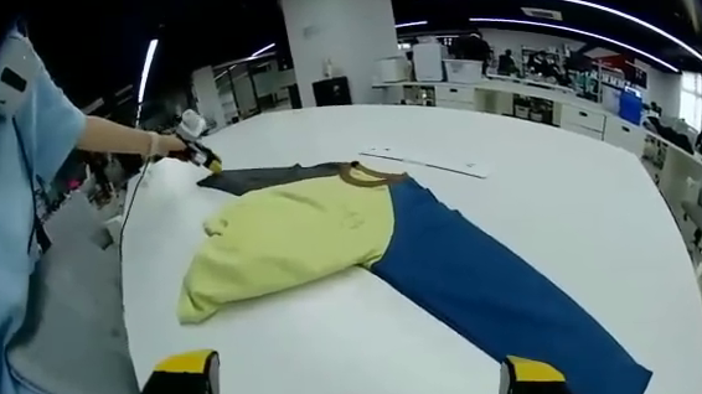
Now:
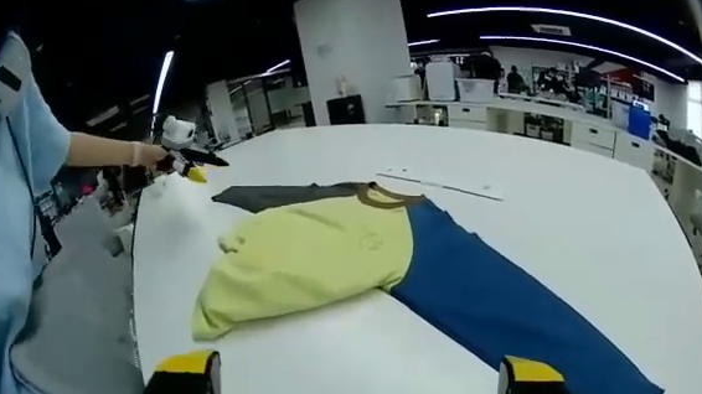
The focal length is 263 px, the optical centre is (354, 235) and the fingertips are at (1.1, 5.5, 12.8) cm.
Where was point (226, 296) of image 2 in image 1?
[210, 280]
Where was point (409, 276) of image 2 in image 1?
[390, 253]
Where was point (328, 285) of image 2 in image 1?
[309, 265]
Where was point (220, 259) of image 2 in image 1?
[204, 243]
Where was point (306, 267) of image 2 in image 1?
[288, 247]
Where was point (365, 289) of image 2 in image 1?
[345, 267]
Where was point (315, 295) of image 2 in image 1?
[297, 275]
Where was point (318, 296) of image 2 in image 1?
[299, 276]
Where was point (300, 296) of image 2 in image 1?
[282, 277]
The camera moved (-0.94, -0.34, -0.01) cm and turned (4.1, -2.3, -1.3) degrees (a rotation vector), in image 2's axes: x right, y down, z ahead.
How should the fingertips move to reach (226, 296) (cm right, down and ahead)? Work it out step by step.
Same point in image 1: (210, 280)
Lens distortion: too large to triangulate
Depth by eye: about 25.2 cm
Right of the camera: about -13.8 cm
Down from the camera: about 6.6 cm
From the fingertips = (right, down, depth) - fingertips = (-13.8, 6.6, 25.2) - (1.1, 5.5, 12.8) = (-14.9, 1.1, 12.4) cm
Is that point where the fingertips would close? no
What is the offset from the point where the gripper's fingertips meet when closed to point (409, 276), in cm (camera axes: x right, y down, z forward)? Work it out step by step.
Same point in image 1: (390, 253)
Lens distortion: small
With the camera's turn undone = (390, 253) rotated by (-4.1, 2.3, 1.3) degrees = (401, 273)
Shift in x = 401 - 409 = -8 px, too small to triangulate
Depth by eye: about 27.9 cm
Right of the camera: about 6.0 cm
Down from the camera: about 4.6 cm
From the fingertips = (right, down, depth) - fingertips = (6.0, 4.6, 27.9) - (1.1, 5.5, 12.8) = (4.9, -0.9, 15.1) cm
Is that point where the fingertips would close? no
